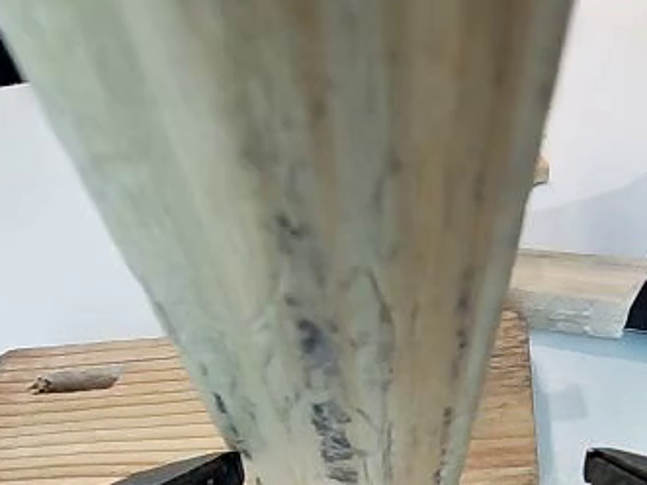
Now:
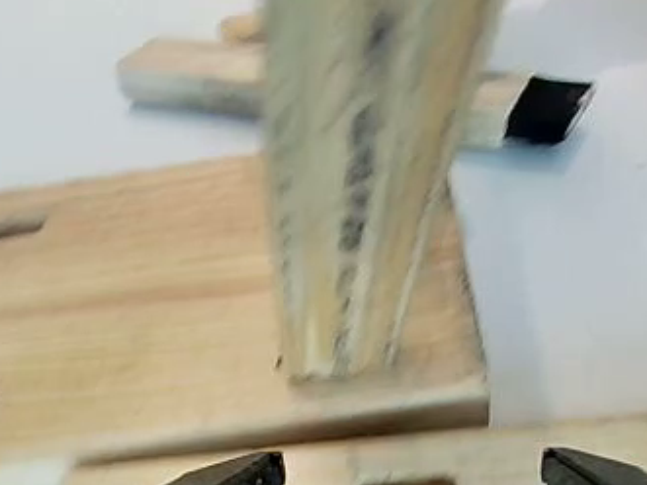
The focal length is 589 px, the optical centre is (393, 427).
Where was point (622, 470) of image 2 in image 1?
on the gripper
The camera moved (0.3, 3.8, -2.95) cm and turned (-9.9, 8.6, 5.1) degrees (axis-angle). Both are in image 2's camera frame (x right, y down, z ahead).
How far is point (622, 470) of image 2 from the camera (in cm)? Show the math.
Match in image 1: it moves with the camera, so can't triangulate
Depth by eye ~ 8.4 cm
